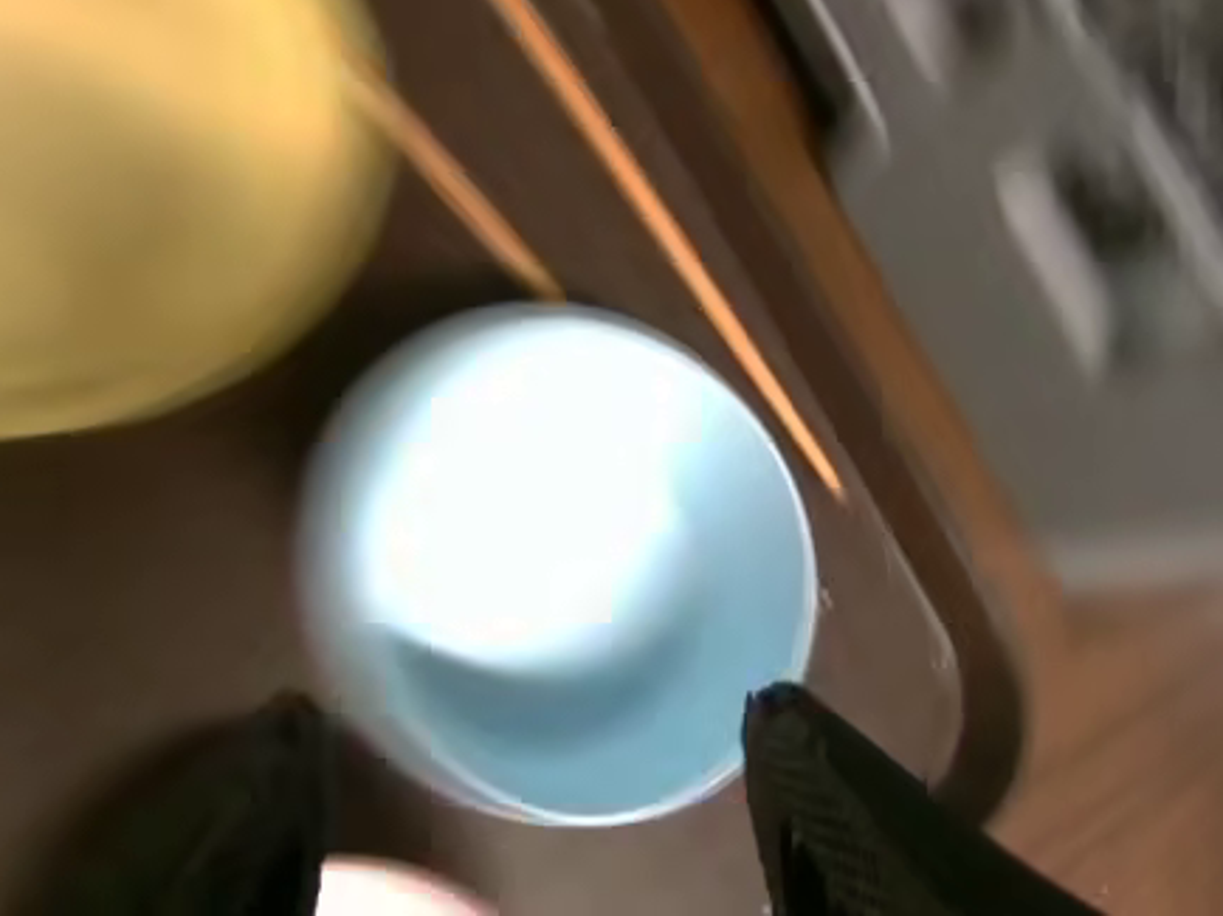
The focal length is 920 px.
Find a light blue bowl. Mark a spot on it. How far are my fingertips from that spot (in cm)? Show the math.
Where the fingertips would meet: pixel (519, 735), depth ≈ 9.5 cm
Light blue bowl: pixel (562, 553), depth ≈ 26.8 cm
Ahead = object depth − fingertip depth = 26.8 − 9.5 = 17.3 cm
Right of the fingertips ≈ 1.1 cm
Down from the fingertips ≈ 0.8 cm
Total distance = √(ahead² + right² + down²) = √(17.3² + 1.1² + 0.8²) = 17.4 cm
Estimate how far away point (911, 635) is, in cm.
29.4
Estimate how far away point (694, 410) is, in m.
0.27
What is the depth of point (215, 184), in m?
0.26
